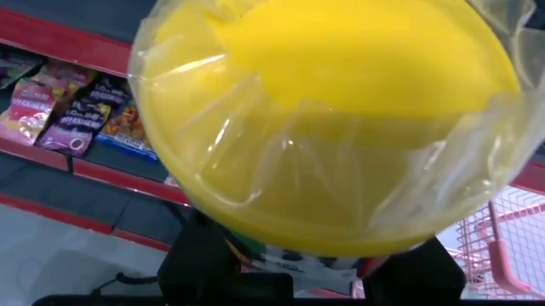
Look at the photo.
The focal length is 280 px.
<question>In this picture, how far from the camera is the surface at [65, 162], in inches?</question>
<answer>27.0 inches.</answer>
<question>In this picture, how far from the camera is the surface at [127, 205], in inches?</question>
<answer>40.0 inches.</answer>
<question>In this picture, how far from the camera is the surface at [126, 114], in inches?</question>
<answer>28.4 inches.</answer>
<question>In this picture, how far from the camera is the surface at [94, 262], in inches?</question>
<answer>39.0 inches.</answer>
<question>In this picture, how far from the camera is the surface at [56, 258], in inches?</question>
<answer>38.6 inches.</answer>
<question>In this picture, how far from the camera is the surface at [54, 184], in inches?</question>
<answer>39.7 inches.</answer>
